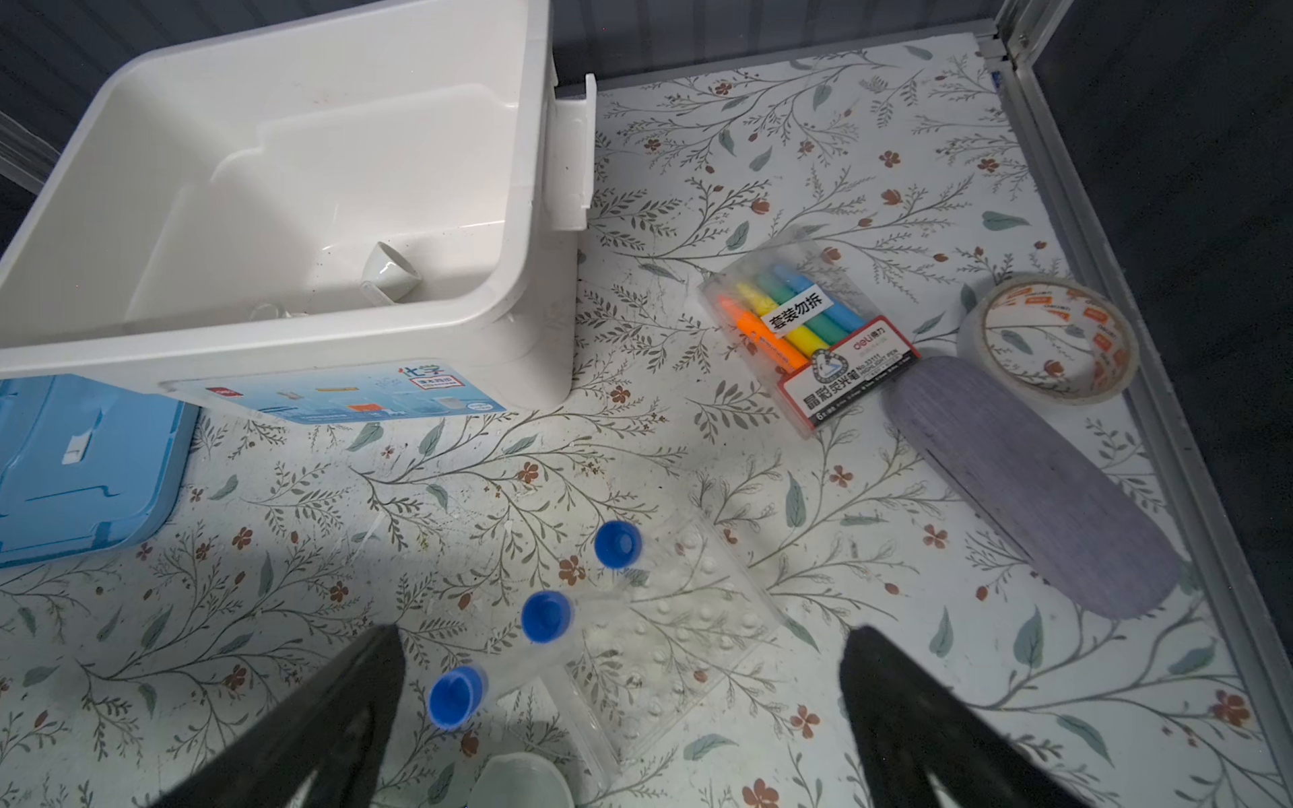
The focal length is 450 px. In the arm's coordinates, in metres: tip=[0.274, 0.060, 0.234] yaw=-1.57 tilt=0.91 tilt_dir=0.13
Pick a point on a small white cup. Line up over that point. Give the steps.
Small white cup: at (388, 281)
Going straight down, the gripper lands at: (673, 625)
Offset right in the image ≈ -0.233 m
Offset up in the image ≈ 0.257 m
Image right, in the arm's axes = (cos(yaw), sin(yaw)) = (cos(-1.57), sin(-1.57)) = (0.001, -1.000)
Image up, in the arm's axes = (-sin(yaw), cos(yaw)) = (1.000, 0.001)
Move = offset right · image right + offset up · image up = -0.233 · (0.001, -1.000) + 0.257 · (1.000, 0.001) = (0.257, 0.233) m
Target = tip + move = (0.274, 0.060) + (0.257, 0.233) = (0.531, 0.293) m
Length of the move = √(0.257² + 0.233²) = 0.347 m
Lined up before the move (within 0.02 m)? 0.347 ≥ 0.02, so no
